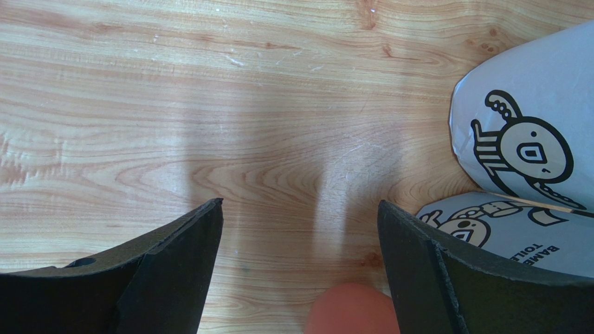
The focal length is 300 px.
<question>from the fingertips, is the grey roll at pixel 530,139 under 20 cm away</question>
<answer>yes</answer>
